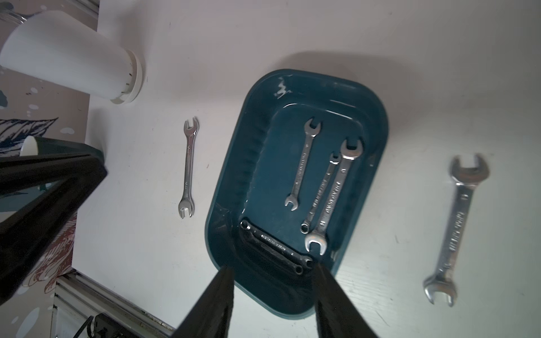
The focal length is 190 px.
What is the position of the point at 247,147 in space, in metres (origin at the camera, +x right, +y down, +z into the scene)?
(-0.032, -0.027, 0.269)

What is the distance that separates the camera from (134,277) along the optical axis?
39.5cm

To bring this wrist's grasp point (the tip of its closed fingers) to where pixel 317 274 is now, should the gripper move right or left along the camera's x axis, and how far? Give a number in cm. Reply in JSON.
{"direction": "right", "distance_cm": 2.1}

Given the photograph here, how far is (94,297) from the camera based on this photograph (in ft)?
1.451

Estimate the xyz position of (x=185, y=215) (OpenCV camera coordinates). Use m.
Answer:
(-0.157, 0.083, 0.350)

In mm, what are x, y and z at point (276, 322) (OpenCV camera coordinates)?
(9, 207, 272)

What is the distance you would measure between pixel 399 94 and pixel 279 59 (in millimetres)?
173

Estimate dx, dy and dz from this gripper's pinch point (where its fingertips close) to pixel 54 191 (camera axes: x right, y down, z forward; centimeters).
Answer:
(-11.7, -3.9, 0.7)

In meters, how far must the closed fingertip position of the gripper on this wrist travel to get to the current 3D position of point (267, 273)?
0.189

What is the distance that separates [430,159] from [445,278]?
11.9 cm

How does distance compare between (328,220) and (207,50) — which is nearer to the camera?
(328,220)

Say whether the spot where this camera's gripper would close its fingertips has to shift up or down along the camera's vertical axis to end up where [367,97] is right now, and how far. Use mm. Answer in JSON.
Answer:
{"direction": "up", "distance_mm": 113}

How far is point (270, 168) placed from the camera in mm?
287

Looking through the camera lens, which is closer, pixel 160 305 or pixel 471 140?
pixel 471 140

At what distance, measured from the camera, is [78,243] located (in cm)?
48.5

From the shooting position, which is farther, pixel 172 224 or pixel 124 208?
pixel 124 208

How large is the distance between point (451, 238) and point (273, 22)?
35.7 cm

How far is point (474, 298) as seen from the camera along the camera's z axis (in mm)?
193

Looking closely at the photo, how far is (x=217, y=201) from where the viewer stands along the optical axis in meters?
0.253

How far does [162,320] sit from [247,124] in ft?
1.253

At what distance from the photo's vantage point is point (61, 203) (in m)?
0.101

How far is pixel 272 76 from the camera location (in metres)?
0.226

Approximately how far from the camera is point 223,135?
1.074 feet

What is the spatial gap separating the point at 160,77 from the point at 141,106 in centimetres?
7.4

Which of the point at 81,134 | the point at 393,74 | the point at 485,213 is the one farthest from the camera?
the point at 81,134

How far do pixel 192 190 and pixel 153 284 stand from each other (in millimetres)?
198

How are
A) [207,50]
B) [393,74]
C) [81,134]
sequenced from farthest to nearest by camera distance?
[81,134] → [207,50] → [393,74]
